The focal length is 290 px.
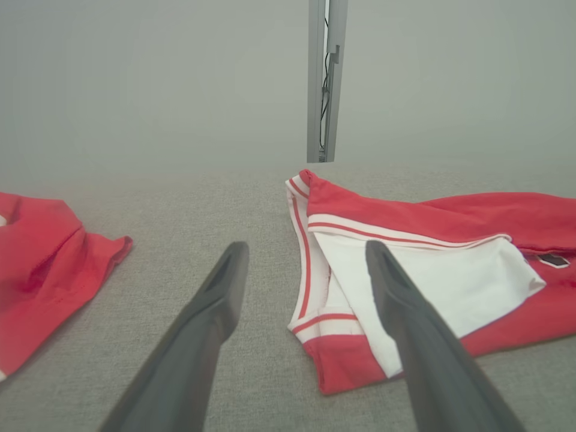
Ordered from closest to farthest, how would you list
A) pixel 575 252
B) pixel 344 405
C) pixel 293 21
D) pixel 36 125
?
pixel 344 405, pixel 575 252, pixel 293 21, pixel 36 125

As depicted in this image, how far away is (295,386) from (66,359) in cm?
14.0

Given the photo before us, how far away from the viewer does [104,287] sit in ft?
0.743

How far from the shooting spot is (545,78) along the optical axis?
63.3 centimetres

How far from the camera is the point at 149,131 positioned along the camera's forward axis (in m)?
0.672

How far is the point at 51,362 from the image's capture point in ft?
0.587

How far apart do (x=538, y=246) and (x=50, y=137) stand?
34.17 inches

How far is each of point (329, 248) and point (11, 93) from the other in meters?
0.755

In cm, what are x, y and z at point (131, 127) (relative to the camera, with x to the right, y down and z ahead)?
(-33.6, -19.0, 66.7)

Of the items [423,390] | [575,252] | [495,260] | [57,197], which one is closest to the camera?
[423,390]

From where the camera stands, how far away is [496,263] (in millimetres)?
187

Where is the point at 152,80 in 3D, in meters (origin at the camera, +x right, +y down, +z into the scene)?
(-0.269, -0.272, 0.618)

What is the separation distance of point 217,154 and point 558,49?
2.644ft

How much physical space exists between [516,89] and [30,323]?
35.90 inches

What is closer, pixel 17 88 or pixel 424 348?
pixel 424 348

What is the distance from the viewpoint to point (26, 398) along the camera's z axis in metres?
0.162

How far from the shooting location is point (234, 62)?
1.994ft

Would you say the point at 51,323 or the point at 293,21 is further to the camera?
the point at 293,21

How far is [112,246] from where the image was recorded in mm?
250

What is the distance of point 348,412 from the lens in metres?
0.149

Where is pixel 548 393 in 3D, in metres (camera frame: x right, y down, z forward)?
(0.150, 0.103, 0.148)

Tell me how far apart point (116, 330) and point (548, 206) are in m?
0.367

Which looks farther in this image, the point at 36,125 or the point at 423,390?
the point at 36,125
